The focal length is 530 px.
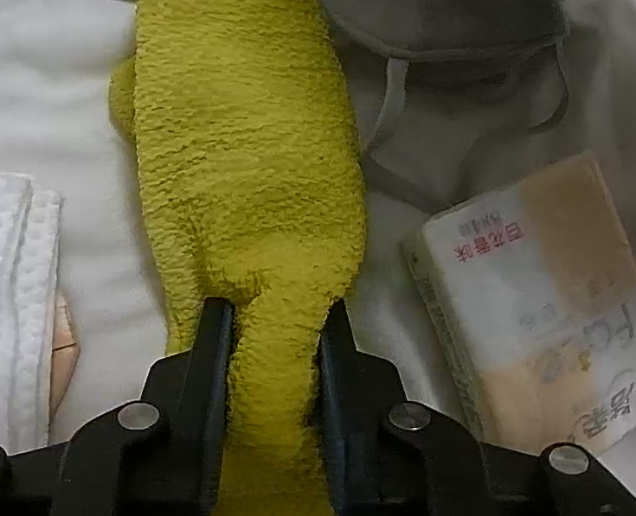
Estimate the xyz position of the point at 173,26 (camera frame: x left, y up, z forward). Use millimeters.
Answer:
(33, 54, 112)

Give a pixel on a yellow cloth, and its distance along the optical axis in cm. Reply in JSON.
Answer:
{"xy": [248, 115], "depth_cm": 11.1}

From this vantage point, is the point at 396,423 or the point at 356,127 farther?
the point at 356,127

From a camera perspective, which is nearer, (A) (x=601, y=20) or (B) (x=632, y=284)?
(B) (x=632, y=284)

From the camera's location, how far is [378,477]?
73mm

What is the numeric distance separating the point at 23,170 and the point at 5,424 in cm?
6.2

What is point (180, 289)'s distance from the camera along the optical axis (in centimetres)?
11.0

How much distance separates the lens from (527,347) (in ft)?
0.350

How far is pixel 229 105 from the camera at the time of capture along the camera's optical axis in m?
0.111

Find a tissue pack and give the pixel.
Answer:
(534,298)

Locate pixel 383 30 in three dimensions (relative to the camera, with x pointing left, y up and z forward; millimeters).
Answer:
(-16, 50, 111)

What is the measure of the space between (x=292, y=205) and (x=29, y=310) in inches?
2.56

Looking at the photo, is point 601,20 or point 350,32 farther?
point 601,20

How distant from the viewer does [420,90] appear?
12.8cm

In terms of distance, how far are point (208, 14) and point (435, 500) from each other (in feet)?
0.360

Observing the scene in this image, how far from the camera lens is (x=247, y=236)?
4.29 inches

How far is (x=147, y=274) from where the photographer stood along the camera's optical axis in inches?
4.57

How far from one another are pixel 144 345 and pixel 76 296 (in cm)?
1.9

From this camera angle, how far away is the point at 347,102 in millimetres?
119
